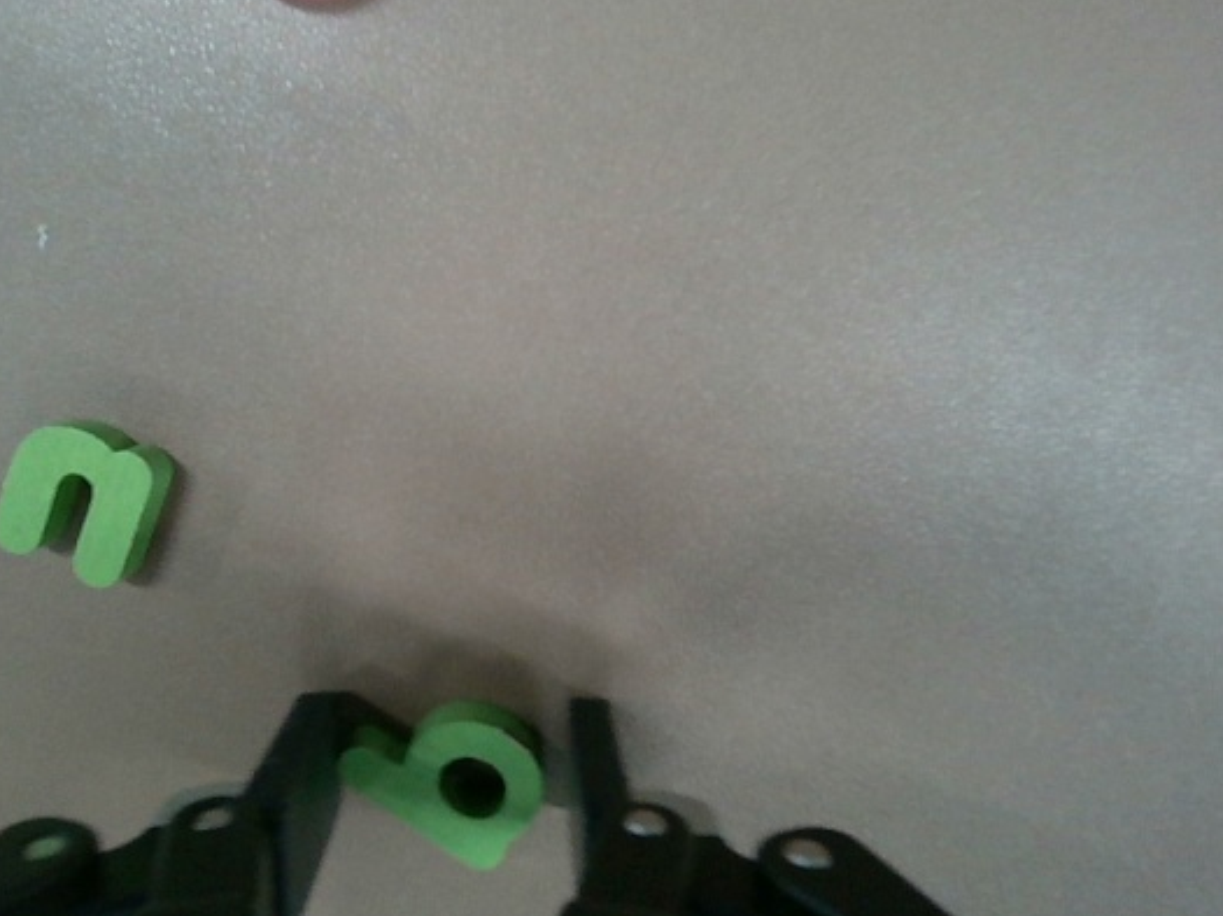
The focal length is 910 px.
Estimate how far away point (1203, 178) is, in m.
0.135
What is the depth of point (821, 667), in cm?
15.1
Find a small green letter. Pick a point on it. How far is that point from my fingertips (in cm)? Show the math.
Where the fingertips would meet: pixel (446, 780), depth ≈ 16.4 cm
Small green letter: pixel (64, 458), depth ≈ 14.5 cm
Forward = object depth − fingertip depth = 14.5 − 16.4 = -1.9 cm
Right of the fingertips ≈ -6.1 cm
Down from the fingertips ≈ -5.9 cm
Total distance = √(forward² + right² + down²) = √((-1.9)² + (-6.1)² + (-5.9)²) = 8.7 cm
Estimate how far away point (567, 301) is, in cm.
14.4
